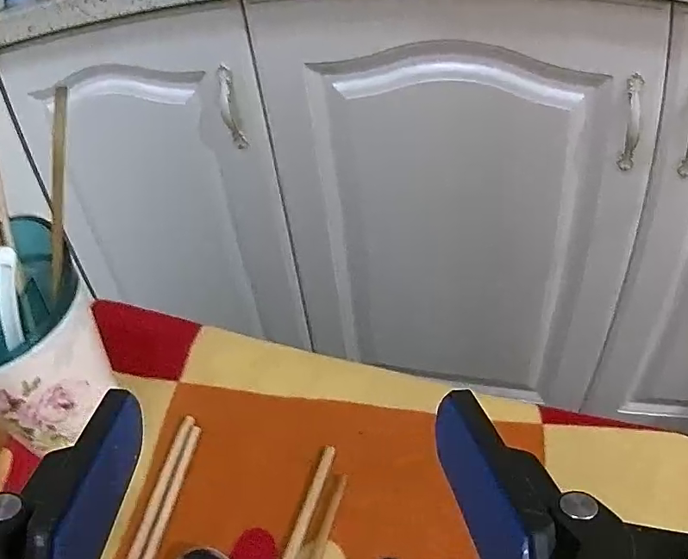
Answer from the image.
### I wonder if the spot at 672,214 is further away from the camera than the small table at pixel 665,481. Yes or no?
Yes

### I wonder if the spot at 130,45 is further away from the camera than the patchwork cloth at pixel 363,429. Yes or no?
Yes

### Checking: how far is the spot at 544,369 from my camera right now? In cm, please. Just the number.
74

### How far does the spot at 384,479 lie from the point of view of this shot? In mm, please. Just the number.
310

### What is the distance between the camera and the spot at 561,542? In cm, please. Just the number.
8

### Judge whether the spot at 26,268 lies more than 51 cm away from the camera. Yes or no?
No

